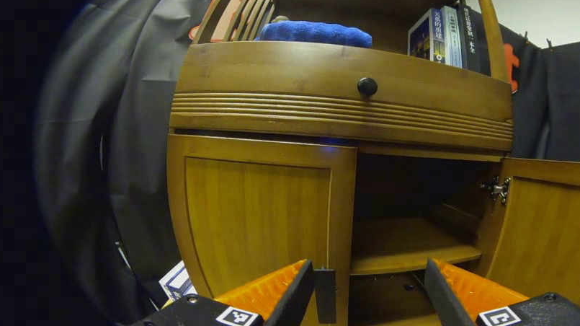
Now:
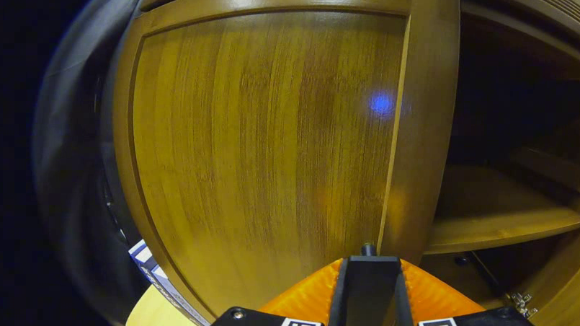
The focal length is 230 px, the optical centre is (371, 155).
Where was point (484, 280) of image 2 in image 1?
[425, 299]
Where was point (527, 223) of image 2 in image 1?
[424, 260]
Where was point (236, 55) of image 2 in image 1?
[247, 186]
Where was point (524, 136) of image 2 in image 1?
[440, 195]
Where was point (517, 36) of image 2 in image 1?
[397, 156]
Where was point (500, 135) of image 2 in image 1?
[425, 193]
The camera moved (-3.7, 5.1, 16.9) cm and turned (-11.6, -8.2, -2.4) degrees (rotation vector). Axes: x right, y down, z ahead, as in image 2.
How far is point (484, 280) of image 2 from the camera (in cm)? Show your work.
Match in image 1: (425, 299)
Lens distortion: too large to triangulate
Depth ≈ 41.1 cm
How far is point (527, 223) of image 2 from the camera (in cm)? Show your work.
Match in image 1: (424, 260)
Lens distortion: too large to triangulate
Depth ≈ 20.7 cm
